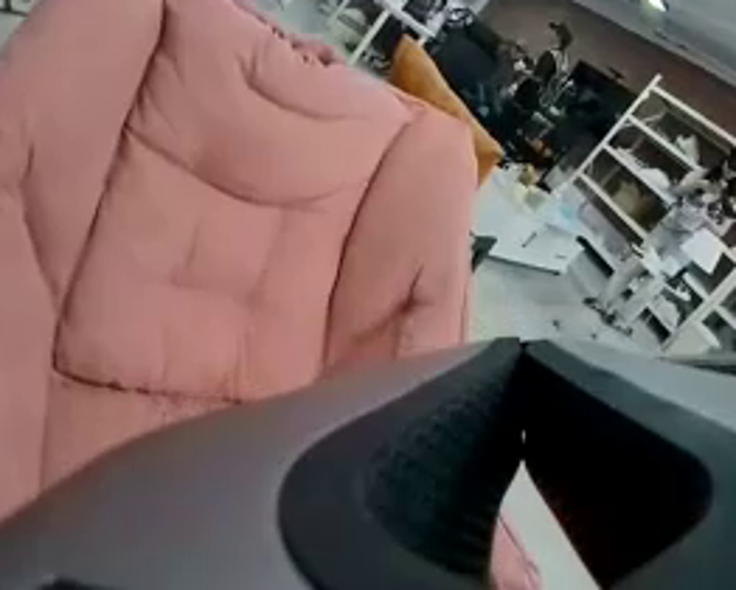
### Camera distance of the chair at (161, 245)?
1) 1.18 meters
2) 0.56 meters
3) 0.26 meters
2

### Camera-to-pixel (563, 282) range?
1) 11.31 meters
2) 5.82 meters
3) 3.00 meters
3

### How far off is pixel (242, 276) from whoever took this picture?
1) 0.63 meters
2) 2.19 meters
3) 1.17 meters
1

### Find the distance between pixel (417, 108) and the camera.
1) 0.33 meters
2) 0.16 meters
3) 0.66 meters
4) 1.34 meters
3

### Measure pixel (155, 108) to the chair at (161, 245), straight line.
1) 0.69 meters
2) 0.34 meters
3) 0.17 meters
3

